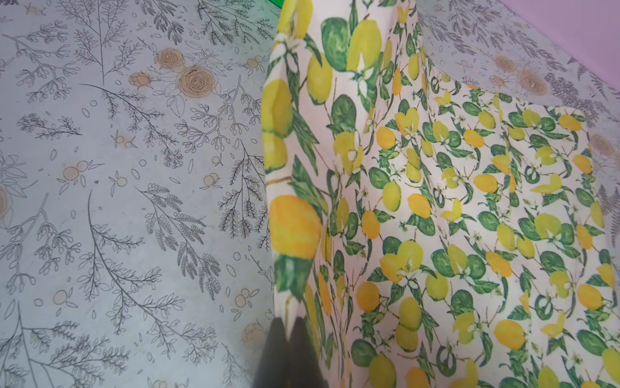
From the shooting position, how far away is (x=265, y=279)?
0.24 meters

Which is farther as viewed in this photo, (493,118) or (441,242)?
(493,118)

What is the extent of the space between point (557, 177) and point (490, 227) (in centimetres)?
10.2

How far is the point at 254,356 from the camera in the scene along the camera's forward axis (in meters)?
0.21

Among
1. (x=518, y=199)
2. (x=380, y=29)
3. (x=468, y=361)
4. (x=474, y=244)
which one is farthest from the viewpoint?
(x=518, y=199)

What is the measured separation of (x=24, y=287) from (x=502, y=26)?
63.0 cm

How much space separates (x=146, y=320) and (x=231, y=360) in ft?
0.23

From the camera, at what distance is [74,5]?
0.29 metres

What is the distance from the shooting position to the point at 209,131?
10.61 inches

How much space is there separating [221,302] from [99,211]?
0.12m

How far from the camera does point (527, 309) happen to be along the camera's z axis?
264 millimetres

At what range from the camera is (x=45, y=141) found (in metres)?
0.23

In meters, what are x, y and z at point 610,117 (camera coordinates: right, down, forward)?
(0.401, -0.097, 0.406)

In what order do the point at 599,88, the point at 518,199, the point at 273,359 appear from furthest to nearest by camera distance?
the point at 599,88 > the point at 518,199 > the point at 273,359

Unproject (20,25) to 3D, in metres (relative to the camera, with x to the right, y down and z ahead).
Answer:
(-0.307, -0.166, 0.263)

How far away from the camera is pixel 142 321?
0.20 meters

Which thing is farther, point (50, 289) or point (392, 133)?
point (392, 133)

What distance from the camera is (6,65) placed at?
24.6 cm

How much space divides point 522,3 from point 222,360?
25.03 inches

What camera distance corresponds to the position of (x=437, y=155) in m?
0.30

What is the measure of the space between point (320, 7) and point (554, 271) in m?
0.30

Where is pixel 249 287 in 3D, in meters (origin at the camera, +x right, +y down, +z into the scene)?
(-0.051, 0.070, 0.230)
